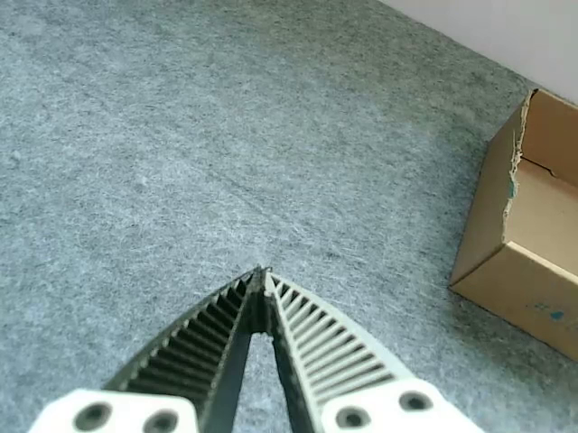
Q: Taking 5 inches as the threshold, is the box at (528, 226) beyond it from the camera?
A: yes
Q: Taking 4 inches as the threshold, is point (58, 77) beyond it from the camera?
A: yes
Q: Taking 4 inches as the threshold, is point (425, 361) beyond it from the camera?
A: yes
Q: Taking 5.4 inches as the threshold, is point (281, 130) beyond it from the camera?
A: yes
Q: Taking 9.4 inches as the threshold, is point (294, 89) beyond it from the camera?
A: yes
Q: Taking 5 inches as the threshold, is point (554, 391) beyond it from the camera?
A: yes
